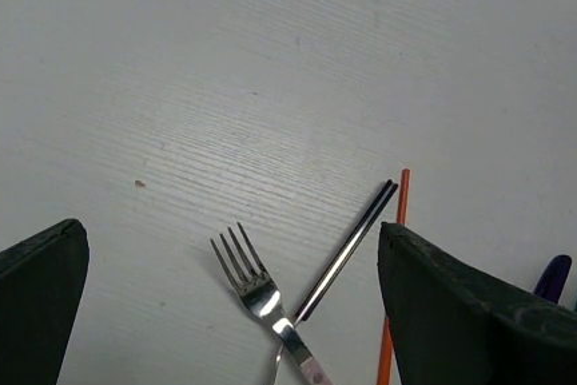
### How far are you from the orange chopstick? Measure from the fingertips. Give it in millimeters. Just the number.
246

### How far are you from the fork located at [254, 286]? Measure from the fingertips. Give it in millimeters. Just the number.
198

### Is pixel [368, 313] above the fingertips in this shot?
no

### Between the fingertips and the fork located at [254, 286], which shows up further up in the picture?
the fingertips

